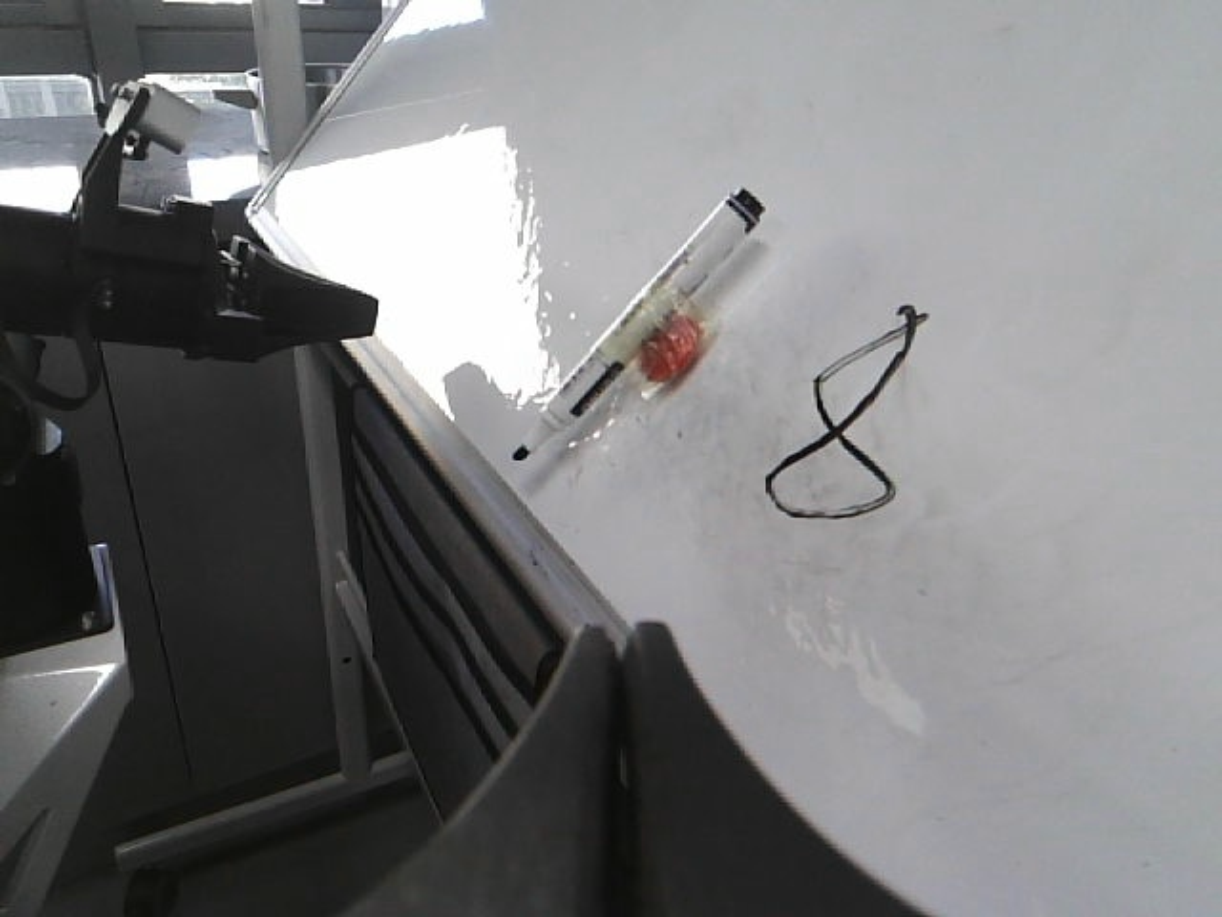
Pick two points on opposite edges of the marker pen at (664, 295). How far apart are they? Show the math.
True span ~ 14.3 cm
Edge pixels: (515, 459), (754, 197)
Apparent span = sqrt((754 - 515)**2 + (459 - 197)**2) = 355 px
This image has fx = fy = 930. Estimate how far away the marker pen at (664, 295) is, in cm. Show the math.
Depth = focal length * true span / apparent span = 930 * 14.3 / 355 = 37.5 cm
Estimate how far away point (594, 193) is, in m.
0.48
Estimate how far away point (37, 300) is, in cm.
39.9
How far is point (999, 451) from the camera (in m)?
0.26
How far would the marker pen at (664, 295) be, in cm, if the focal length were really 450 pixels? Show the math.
Depth = focal length * true span / apparent span = 450 * 14.3 / 355 = 18.1 cm
